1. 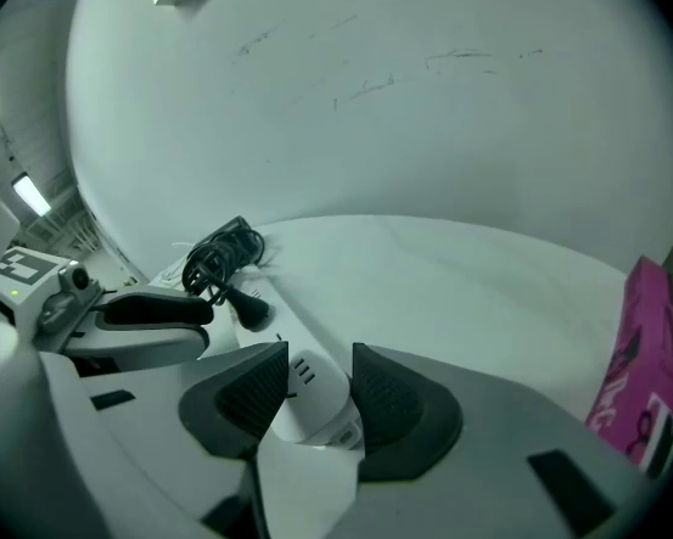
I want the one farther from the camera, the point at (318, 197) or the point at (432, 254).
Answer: Looks like the point at (318, 197).
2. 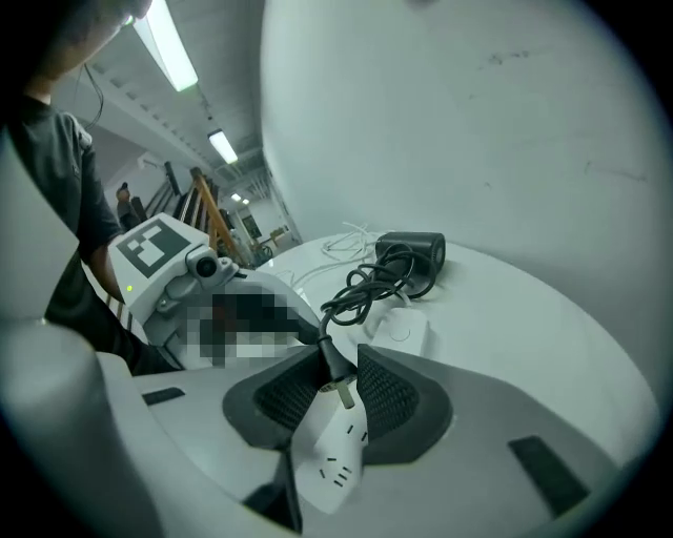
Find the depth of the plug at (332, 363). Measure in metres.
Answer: About 0.095 m from the camera.
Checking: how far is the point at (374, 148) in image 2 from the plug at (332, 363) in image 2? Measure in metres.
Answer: I get 0.487 m.
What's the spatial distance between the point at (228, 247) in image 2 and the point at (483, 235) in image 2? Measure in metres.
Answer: It comes to 2.879 m.
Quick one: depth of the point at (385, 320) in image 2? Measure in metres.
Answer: Approximately 0.179 m.
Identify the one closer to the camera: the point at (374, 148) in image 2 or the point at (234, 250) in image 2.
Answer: The point at (374, 148) in image 2 is in front.
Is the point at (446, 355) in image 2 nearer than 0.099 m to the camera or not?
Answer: Nope.
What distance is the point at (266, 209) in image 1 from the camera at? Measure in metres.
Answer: Around 0.376 m.
